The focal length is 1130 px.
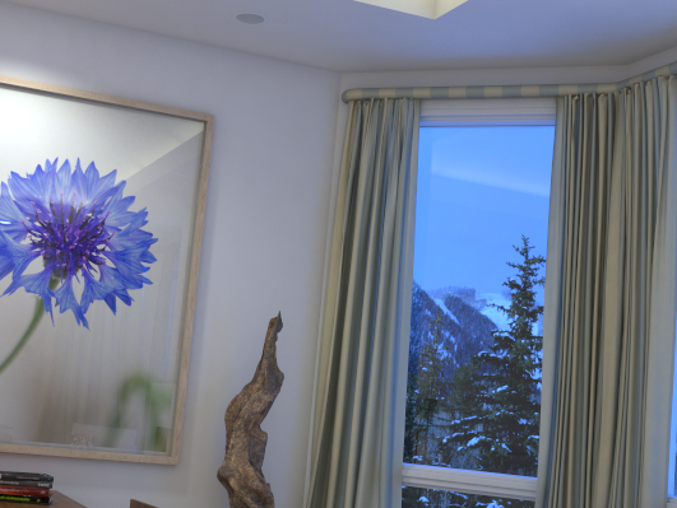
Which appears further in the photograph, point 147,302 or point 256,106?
point 256,106

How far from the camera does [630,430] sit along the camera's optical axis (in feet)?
13.9

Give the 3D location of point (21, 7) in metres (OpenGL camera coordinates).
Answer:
(-1.27, 0.99, -4.46)

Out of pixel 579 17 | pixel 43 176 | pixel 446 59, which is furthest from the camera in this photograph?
pixel 446 59

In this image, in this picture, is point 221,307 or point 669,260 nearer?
point 669,260

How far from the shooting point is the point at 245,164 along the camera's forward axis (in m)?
4.80

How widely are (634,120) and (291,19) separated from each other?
138cm

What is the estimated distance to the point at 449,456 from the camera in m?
4.69

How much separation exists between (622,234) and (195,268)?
170cm

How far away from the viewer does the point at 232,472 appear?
174 inches

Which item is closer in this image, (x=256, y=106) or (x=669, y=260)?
(x=669, y=260)

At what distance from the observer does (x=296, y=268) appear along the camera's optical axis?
486 cm

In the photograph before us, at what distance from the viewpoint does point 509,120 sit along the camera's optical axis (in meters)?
4.78

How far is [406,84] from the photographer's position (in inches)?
194

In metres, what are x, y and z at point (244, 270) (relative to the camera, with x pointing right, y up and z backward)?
(-0.40, -0.07, -4.76)

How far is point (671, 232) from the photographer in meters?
4.21

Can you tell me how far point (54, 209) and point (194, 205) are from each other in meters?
0.58

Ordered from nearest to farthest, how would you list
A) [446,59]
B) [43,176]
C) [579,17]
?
[579,17], [43,176], [446,59]

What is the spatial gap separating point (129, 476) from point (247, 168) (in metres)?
1.38

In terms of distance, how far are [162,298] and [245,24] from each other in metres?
1.16

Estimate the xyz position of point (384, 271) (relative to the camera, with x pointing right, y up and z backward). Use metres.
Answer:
(0.19, -0.07, -4.73)

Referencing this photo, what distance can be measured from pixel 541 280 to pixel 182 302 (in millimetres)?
1472

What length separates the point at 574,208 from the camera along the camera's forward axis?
4.59 metres
